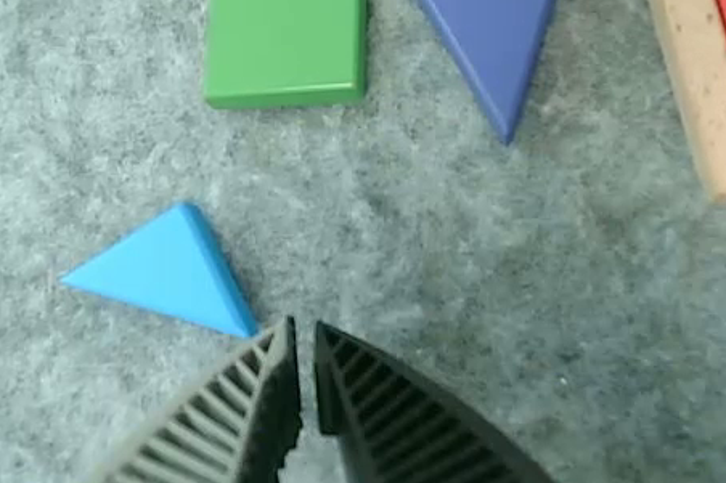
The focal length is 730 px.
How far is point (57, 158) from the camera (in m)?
0.18
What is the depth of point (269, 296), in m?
0.16
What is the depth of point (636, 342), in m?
0.14
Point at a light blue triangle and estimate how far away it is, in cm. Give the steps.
Position in the image: (161, 271)
Opposite edges: (157, 311), (189, 204)
Size in pixels = √((189 − 157)² + (311 − 204)²) = 112 px
Physical size ≈ 2.5 cm
Distance = focal length × physical size ÷ size in pixels = 730 × 2.5 ÷ 112 = 16.3 cm
